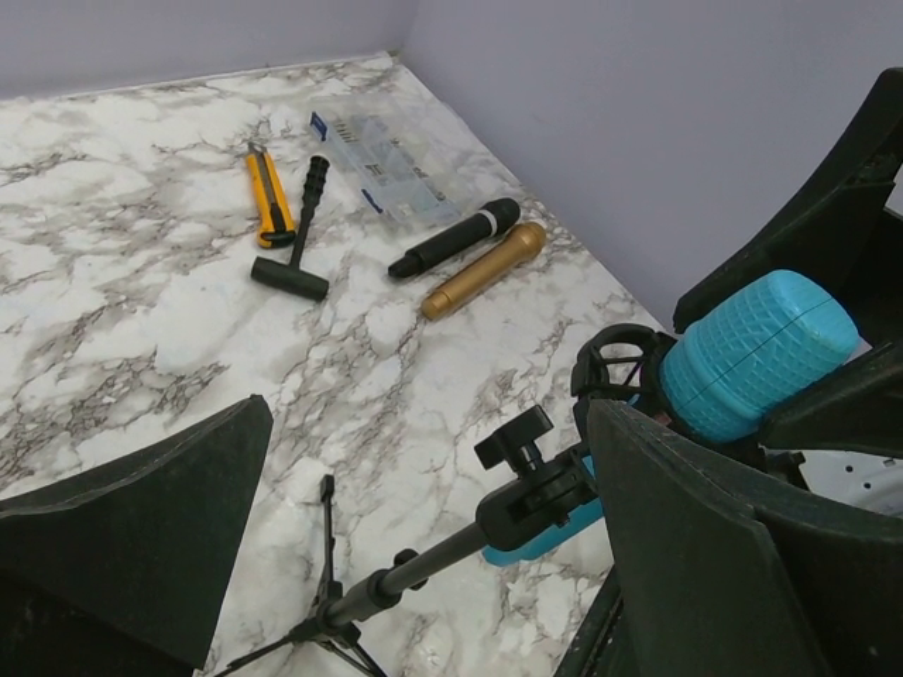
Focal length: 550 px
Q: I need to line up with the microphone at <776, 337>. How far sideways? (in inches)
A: right by 4.2
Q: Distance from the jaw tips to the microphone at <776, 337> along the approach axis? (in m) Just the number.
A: 0.031
